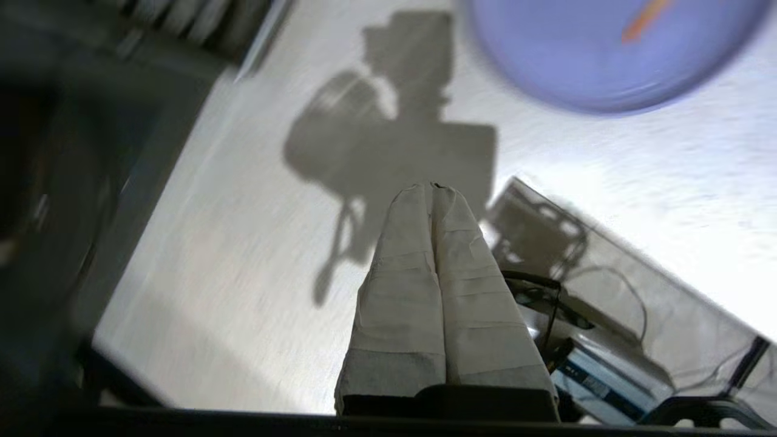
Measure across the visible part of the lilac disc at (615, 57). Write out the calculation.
Actual size ≈ 15.7 cm
Opposite edges: (493, 57), (732, 57)
Size in the image = 732 - 493 = 239 px
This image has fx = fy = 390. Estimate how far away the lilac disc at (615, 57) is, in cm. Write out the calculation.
Depth = focal length · actual size / size in the image = 390 · 15.7 / 239 = 25.6 cm
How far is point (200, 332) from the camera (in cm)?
38.3
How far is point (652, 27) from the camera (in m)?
0.272
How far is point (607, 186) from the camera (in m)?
0.297
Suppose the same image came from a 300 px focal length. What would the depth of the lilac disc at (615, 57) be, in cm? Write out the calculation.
Depth = focal length · actual size / size in the image = 300 · 15.7 / 239 = 19.7 cm
